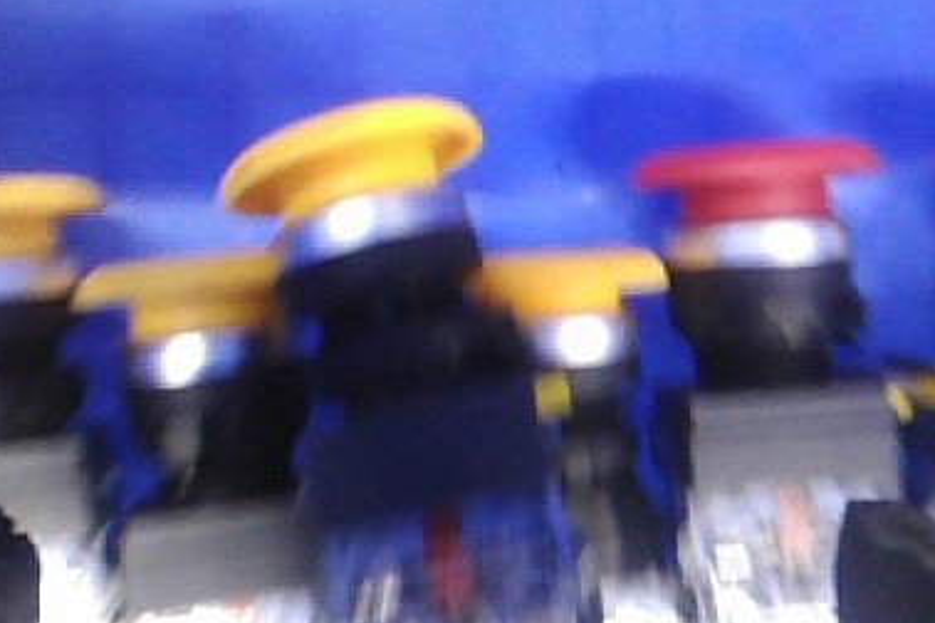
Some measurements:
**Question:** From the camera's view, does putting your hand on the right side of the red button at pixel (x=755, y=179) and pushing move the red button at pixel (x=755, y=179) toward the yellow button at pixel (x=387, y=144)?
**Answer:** yes

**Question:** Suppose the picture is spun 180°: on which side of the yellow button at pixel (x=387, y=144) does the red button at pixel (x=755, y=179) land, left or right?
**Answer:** left

